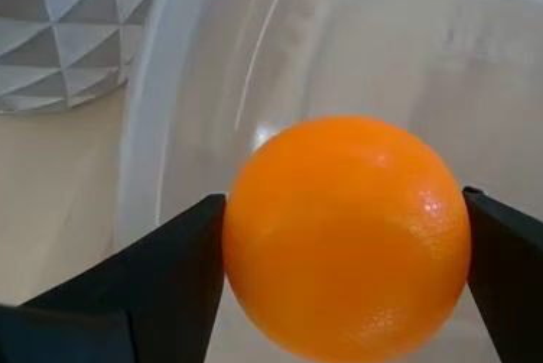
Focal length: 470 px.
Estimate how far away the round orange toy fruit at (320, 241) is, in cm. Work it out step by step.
True span ≈ 4.6 cm
Edges: (223, 241), (470, 241)
Apparent span = 470 - 223 = 247 px
Depth = focal length * true span / apparent span = 470 * 4.6 / 247 = 8.8 cm
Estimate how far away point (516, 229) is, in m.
0.082
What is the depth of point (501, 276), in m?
0.085
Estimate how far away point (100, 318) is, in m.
0.054
